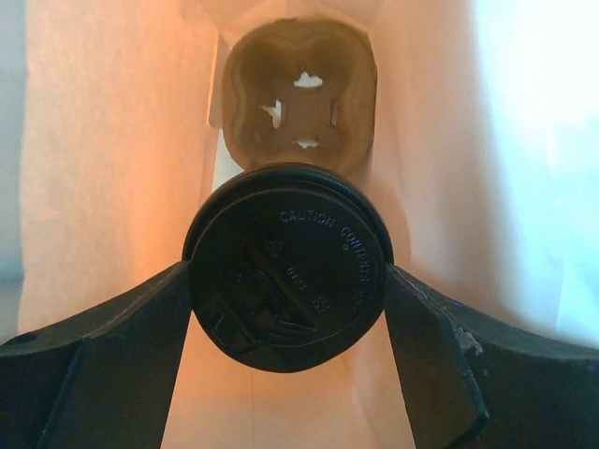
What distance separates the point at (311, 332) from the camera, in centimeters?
14.3 centimeters.

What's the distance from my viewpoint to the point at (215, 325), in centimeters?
14.0 centimeters.

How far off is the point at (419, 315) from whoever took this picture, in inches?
4.2 inches.

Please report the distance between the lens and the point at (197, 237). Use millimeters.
138 millimeters.

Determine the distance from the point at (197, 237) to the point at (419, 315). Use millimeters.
82 millimeters.

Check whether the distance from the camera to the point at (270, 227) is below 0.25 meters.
Yes.

